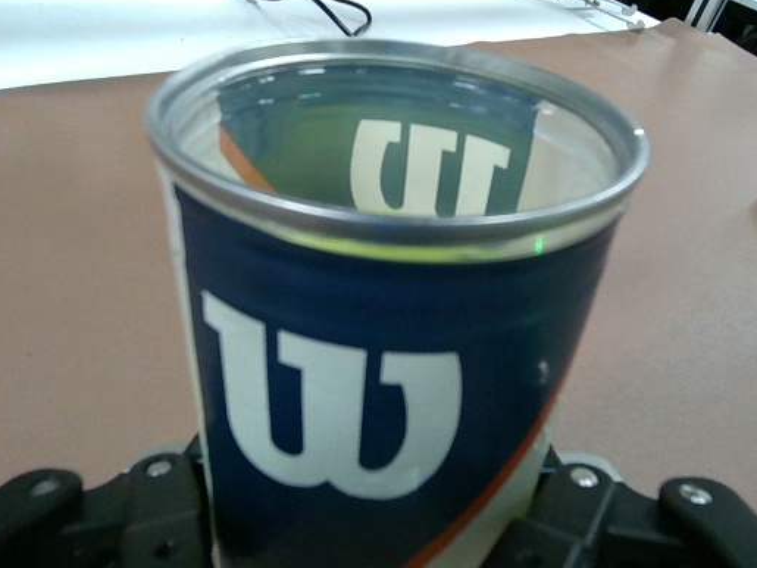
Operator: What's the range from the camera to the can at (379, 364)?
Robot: The can at (379, 364) is at a depth of 7.8 cm.
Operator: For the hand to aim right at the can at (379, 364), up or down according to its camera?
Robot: To line up on the can at (379, 364), the camera view shows the gripper should go up.
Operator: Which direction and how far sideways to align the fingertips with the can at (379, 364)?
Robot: The left/right displacement of the can at (379, 364) relative to the tool tip is 0.6 cm right.
